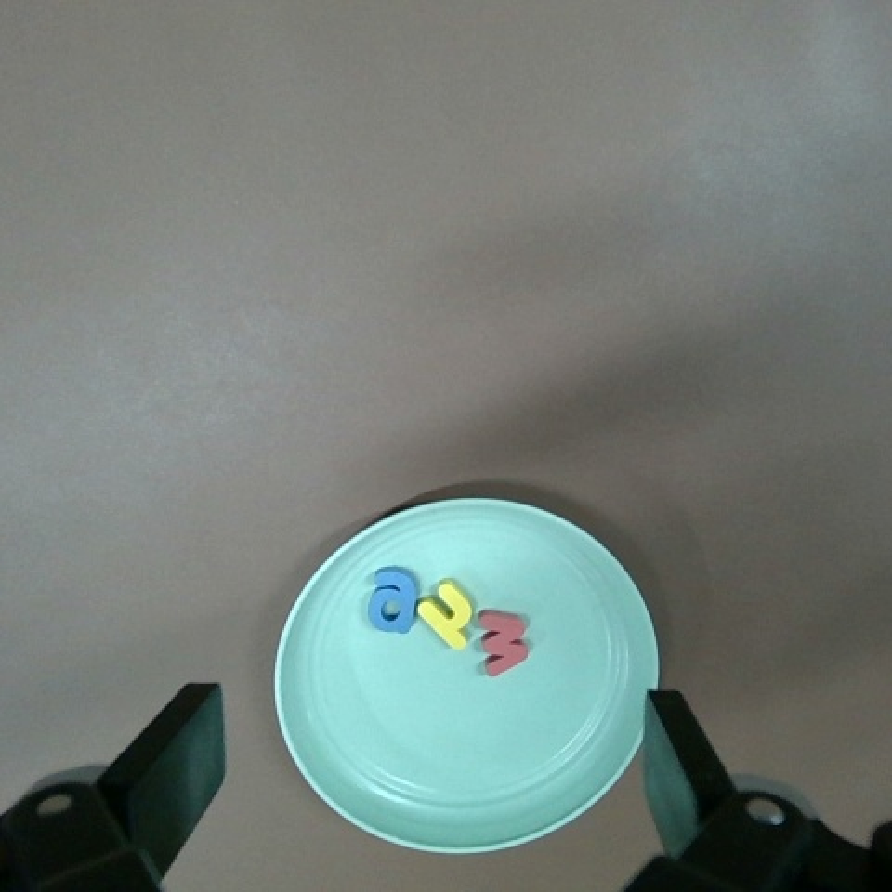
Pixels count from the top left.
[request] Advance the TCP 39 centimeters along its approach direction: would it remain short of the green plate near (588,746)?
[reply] no
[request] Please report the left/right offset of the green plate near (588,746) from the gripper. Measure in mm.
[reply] right by 69
